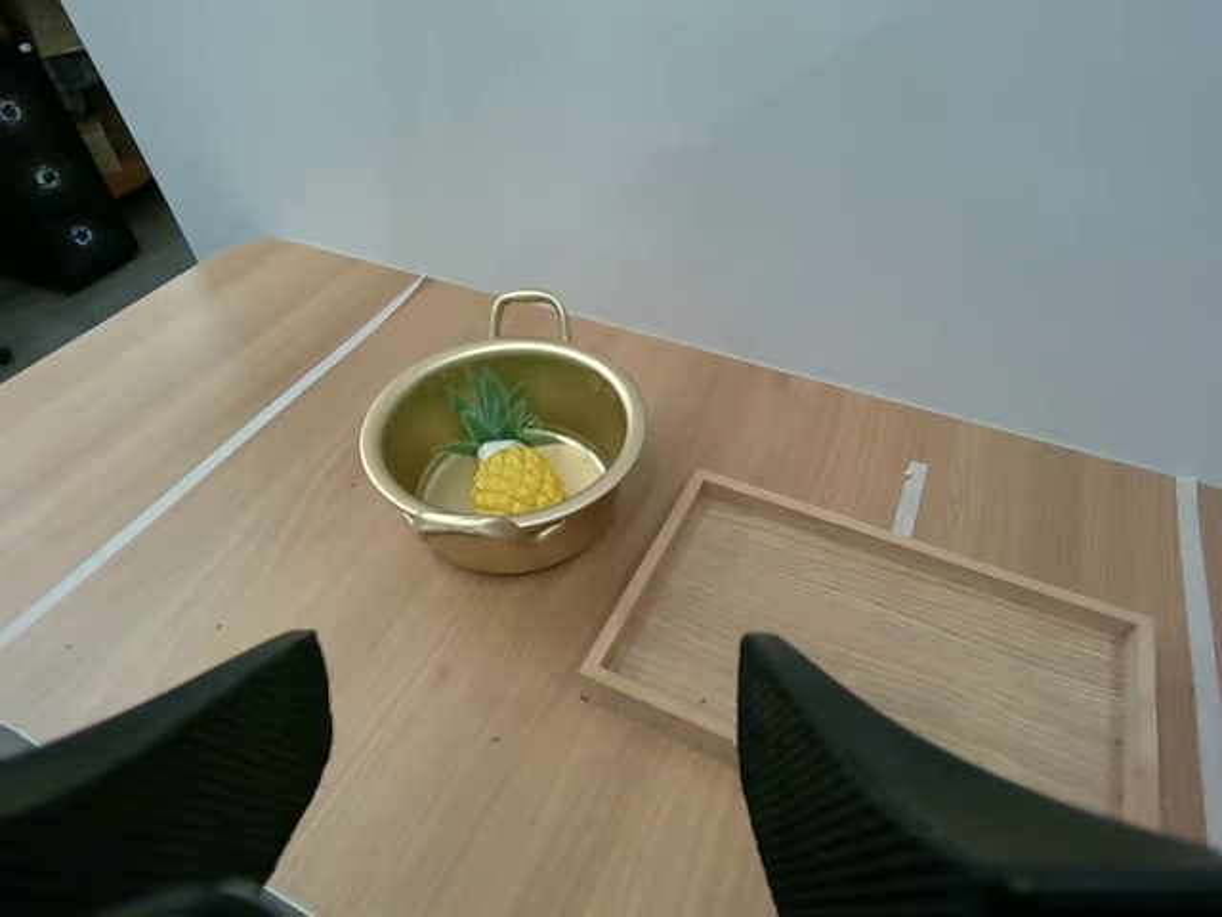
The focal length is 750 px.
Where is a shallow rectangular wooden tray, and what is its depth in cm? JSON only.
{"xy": [1020, 673], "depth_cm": 38.6}
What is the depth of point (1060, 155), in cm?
40.1
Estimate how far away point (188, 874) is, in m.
0.080
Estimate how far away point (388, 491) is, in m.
0.396
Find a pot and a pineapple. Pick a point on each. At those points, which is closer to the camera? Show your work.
Pot: at (587, 402), depth ≈ 48.6 cm
Pineapple: at (516, 482), depth ≈ 41.8 cm
Depths: 41.8 < 48.6
Closer to the camera: pineapple
